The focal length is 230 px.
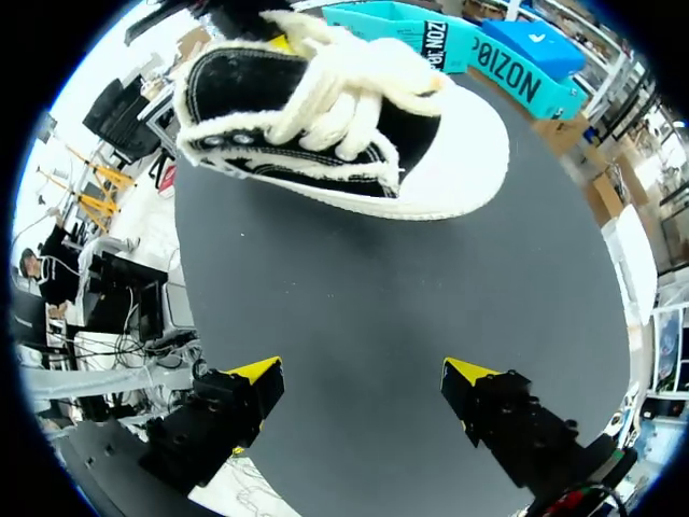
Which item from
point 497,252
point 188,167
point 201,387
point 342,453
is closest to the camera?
point 201,387

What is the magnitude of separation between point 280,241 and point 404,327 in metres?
0.17

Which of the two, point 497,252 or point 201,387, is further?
point 497,252

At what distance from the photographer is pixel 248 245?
26.4 cm

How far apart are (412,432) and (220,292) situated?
29.1 centimetres

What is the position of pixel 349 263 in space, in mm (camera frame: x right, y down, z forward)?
(-10, -12, 252)

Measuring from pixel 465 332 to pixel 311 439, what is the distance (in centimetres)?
21.8

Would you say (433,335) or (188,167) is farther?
(188,167)

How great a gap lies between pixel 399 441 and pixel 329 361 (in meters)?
0.13

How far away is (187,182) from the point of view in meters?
0.30

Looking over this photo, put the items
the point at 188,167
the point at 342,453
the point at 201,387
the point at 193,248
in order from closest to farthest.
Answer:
the point at 201,387, the point at 342,453, the point at 193,248, the point at 188,167

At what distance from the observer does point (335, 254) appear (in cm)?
25.4

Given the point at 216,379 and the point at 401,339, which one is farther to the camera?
the point at 401,339

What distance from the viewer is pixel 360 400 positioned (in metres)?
0.22

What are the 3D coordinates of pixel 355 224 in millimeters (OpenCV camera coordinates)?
(-3, -58, 261)

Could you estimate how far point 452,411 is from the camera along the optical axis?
0.689 feet

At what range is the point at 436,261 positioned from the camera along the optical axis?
246 mm

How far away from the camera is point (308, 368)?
0.23 m

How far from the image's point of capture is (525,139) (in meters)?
0.28

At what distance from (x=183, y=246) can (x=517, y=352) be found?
0.49 metres

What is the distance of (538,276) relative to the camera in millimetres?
234

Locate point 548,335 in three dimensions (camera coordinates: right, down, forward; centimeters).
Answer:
(25.6, 8.2, 21.7)

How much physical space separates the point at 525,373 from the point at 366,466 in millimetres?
230
